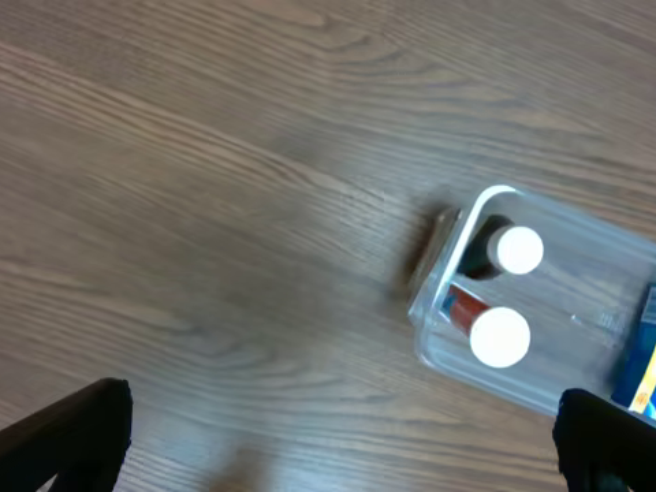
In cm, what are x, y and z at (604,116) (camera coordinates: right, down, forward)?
(24.7, -11.5, 38.5)

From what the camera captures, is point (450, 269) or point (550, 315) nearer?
point (450, 269)

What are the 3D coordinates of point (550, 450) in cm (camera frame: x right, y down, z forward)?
(20.6, 18.9, 40.0)

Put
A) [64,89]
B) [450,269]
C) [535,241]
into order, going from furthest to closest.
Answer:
[64,89] > [450,269] > [535,241]

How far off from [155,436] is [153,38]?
0.338 metres

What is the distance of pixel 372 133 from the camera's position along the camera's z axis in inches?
14.95

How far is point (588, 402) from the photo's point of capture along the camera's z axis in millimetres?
83

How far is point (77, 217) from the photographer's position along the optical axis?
37.6 centimetres

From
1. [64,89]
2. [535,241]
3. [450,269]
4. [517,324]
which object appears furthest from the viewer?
[64,89]

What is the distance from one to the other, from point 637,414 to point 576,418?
0.356m

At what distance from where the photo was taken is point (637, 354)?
0.375m

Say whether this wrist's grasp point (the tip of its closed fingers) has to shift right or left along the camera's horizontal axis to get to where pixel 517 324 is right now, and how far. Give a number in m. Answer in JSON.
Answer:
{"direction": "right", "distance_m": 0.106}

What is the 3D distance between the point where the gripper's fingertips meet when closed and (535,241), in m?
0.219

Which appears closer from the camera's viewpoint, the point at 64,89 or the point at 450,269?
the point at 450,269

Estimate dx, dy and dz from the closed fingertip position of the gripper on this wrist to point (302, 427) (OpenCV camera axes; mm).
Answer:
(-24, 126, 296)

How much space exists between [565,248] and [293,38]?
0.983 feet

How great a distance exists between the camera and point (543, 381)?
0.396 meters

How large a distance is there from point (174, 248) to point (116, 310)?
0.073m

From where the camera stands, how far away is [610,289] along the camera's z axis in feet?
1.290

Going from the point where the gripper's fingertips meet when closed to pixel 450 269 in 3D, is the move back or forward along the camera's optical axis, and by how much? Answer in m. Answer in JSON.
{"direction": "forward", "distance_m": 0.197}

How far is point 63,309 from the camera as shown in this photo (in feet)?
1.246

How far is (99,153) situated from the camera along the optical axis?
37.4cm

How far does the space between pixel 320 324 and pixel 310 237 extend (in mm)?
76

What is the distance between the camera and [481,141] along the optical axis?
383mm

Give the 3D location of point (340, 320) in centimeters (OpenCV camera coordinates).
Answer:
(1.2, 6.5, 38.7)

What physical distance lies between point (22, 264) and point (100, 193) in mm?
89
